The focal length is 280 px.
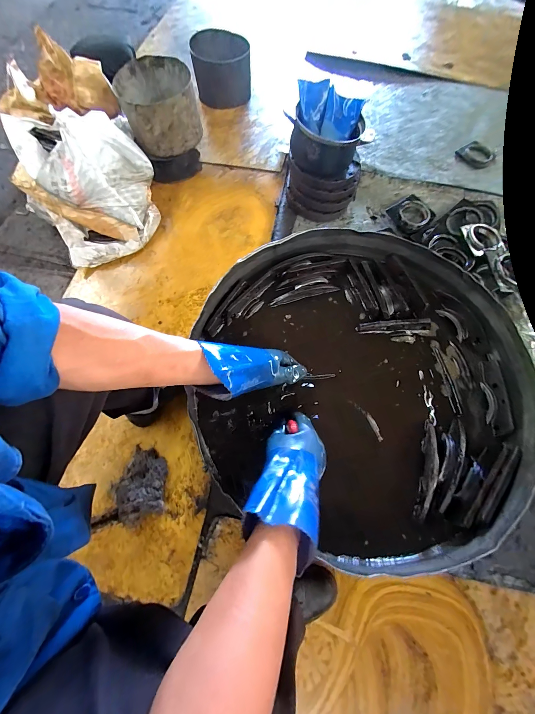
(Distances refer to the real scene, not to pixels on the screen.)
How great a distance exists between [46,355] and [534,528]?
3.533ft

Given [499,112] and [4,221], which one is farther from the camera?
[499,112]

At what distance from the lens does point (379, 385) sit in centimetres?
51.4

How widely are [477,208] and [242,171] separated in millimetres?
971

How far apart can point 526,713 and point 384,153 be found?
180.8cm

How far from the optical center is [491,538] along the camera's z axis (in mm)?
373

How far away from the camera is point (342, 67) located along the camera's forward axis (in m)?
1.458

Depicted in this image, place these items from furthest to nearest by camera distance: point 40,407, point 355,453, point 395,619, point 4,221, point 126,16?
point 126,16, point 4,221, point 395,619, point 355,453, point 40,407

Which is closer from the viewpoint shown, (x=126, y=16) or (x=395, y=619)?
(x=395, y=619)

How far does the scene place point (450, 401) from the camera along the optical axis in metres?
0.502

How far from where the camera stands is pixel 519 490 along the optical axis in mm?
393

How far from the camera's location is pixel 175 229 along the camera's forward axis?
3.681 feet

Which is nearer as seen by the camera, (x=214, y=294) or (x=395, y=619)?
(x=214, y=294)

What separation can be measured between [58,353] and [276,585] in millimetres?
330

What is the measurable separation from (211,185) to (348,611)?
1563 mm

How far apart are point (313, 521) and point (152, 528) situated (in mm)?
623

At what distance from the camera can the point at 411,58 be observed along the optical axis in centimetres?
148.0

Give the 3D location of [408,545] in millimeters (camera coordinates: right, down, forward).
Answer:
(211, 282, 415)

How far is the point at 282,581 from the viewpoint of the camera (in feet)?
0.910

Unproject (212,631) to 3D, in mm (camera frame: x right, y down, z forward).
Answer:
(-47, 237, 239)

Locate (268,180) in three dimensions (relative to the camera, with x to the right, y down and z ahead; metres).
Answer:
(0.002, -0.780, 1.227)

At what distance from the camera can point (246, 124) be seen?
4.410ft

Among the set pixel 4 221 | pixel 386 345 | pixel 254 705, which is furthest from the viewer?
pixel 4 221
